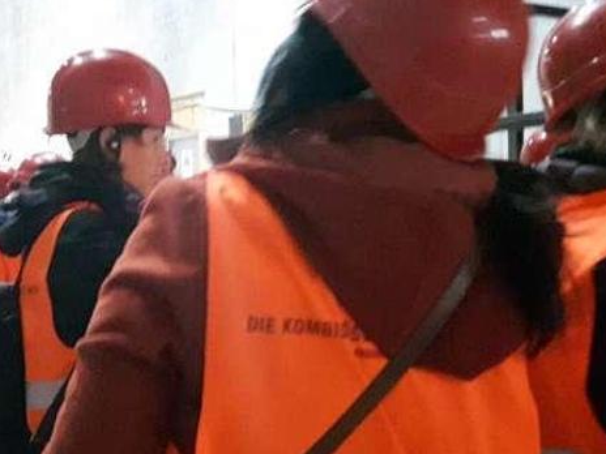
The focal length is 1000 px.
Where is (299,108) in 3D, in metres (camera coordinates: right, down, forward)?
(0.00, -0.13, 1.08)

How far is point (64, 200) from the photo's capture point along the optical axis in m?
2.15

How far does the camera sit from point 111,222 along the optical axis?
2.13 m

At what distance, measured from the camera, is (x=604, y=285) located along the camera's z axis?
1433 mm

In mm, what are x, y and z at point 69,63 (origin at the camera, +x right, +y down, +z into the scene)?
(-632, -446, 2672)

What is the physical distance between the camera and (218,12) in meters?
7.48

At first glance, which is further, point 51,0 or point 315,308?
point 51,0

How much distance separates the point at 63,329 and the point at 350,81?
46.4 inches

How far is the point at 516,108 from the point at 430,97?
2660 mm

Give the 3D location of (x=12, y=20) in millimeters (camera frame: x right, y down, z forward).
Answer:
(-2992, -2140, 10092)

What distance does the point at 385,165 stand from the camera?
1055mm

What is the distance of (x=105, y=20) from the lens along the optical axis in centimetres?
888

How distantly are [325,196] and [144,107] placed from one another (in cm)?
155

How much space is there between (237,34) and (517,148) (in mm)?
3859

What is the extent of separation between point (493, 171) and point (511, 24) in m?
0.16

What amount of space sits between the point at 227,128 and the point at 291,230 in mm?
5848

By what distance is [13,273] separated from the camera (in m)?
2.65

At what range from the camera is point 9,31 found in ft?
33.3

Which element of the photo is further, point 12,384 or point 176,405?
point 12,384

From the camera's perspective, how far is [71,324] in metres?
2.05

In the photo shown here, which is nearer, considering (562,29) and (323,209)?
(323,209)

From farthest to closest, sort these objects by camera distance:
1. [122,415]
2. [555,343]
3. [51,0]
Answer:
[51,0] → [555,343] → [122,415]

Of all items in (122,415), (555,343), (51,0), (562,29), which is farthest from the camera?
(51,0)
